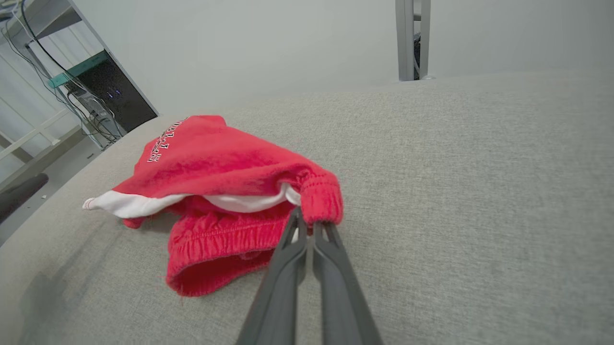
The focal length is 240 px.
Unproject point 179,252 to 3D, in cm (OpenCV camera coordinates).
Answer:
(-7.5, 4.8, 13.8)

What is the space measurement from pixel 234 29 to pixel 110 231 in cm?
55.2

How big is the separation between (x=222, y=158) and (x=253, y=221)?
0.164 feet

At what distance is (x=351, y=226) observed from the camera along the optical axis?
170 millimetres

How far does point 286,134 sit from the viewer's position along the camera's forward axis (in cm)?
28.7

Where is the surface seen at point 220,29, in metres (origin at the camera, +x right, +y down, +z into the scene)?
(-0.225, -0.372, 0.613)

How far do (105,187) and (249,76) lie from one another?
0.480 m

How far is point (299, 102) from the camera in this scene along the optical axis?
1.164 feet

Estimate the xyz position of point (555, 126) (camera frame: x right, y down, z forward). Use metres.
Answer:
(0.207, -0.037, 0.186)

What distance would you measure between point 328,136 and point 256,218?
147 millimetres

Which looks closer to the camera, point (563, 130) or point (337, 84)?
point (563, 130)

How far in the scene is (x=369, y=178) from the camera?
19.8 centimetres

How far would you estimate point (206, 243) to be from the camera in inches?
5.39

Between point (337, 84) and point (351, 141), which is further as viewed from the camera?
point (337, 84)

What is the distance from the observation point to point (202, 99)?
834mm

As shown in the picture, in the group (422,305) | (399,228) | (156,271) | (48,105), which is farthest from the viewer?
(48,105)

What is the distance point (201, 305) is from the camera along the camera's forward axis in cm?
16.3

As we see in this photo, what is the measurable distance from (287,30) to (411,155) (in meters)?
0.501

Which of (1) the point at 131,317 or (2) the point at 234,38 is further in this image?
(2) the point at 234,38

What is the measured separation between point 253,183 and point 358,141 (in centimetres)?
14.4

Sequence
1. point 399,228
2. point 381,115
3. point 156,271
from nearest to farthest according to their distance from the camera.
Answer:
point 399,228
point 156,271
point 381,115

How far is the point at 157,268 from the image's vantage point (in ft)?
0.646

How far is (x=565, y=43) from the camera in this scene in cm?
39.7
